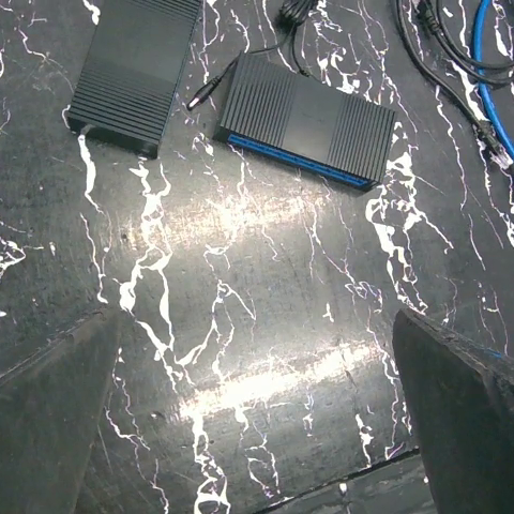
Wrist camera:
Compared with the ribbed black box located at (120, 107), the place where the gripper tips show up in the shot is lower.
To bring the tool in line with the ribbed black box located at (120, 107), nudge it left.
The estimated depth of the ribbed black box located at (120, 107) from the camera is 33 cm.
